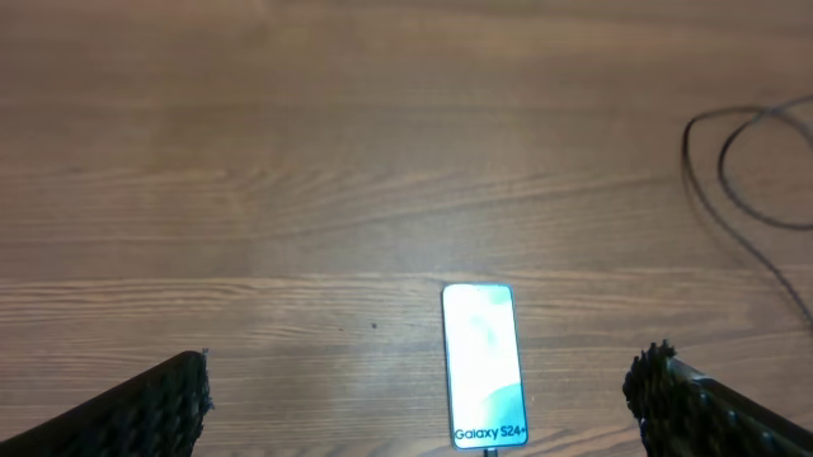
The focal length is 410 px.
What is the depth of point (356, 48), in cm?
52.6
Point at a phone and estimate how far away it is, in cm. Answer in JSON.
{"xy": [487, 397], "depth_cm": 41.0}
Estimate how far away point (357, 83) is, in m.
0.511
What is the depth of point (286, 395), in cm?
39.3
